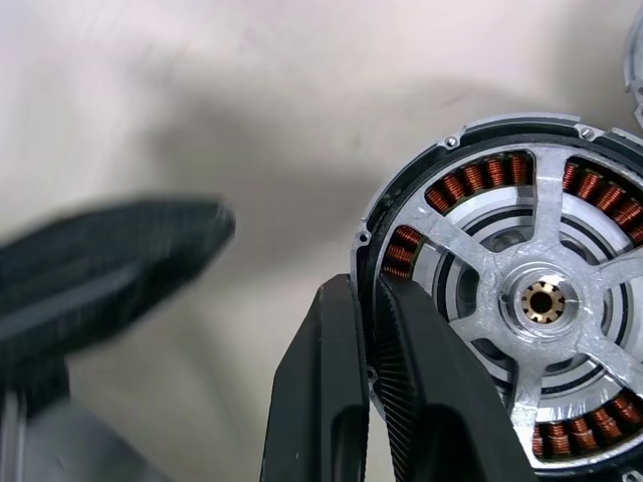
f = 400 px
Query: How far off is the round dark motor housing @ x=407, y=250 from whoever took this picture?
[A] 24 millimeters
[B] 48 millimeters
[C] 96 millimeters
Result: [C]
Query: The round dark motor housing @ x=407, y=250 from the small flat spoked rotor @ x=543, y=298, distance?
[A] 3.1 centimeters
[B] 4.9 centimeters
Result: [A]
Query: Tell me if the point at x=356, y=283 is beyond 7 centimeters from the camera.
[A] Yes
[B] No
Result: [A]
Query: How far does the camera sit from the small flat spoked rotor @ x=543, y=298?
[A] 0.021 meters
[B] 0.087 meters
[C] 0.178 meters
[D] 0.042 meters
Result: [B]
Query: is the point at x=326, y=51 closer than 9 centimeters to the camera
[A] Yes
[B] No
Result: [B]
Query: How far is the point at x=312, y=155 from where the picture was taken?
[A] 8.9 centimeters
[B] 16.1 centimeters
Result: [B]
